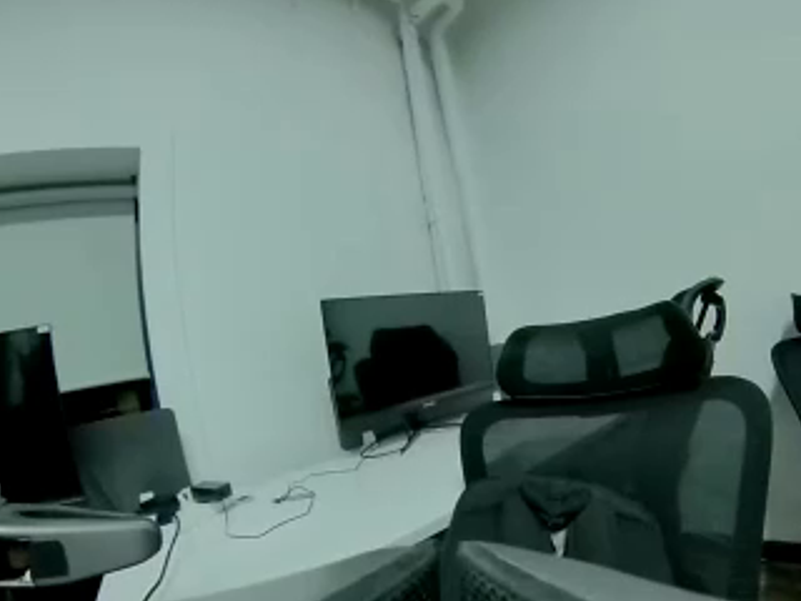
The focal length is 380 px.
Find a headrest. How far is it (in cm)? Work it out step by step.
Position in the image: (649, 349)
Edges: (498, 364), (709, 340)
Apparent size = sqrt((709 - 498)**2 + (364 - 340)**2) = 212 px
Physical size ~ 38.9 cm
Depth = focal length * physical size / apparent size = 380 * 38.9 / 212 = 69.7 cm
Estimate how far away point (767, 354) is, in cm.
114.0
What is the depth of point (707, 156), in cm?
121.8
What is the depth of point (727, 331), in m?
1.25
